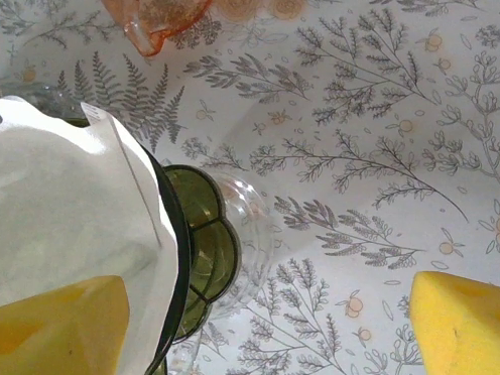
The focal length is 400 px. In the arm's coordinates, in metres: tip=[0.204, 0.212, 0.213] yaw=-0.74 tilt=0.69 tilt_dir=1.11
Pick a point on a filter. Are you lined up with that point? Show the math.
Filter: pixel (39, 214)
Going straight down, the gripper lands at: (328, 251)
Gap right in the image ≈ -0.086 m
Gap up in the image ≈ 0.022 m
Image right, in the arm's axes = (cos(yaw), sin(yaw)) = (cos(-0.74), sin(-0.74)) = (0.738, -0.674)
Image up, in the arm's axes = (-sin(yaw), cos(yaw)) = (0.674, 0.738)
Move = gap right × image right + gap up × image up = -0.086 × (0.738, -0.674) + 0.022 × (0.674, 0.738) = (-0.049, 0.074) m
Goal = tip + move = (0.204, 0.212) + (-0.049, 0.074) = (0.155, 0.286) m
Distance to move = √((-0.049)² + 0.074²) = 0.089 m
Lined up (within 0.02 m)? 0.089 ≥ 0.02, so no
